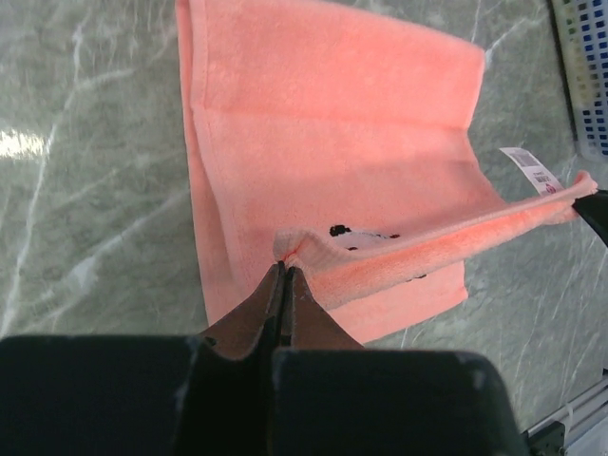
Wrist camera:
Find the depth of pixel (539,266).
447 millimeters

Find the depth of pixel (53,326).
186 millimeters

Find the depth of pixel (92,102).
185 millimeters

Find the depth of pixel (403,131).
299 millimeters

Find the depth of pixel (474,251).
220 millimeters

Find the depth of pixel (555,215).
252 millimeters

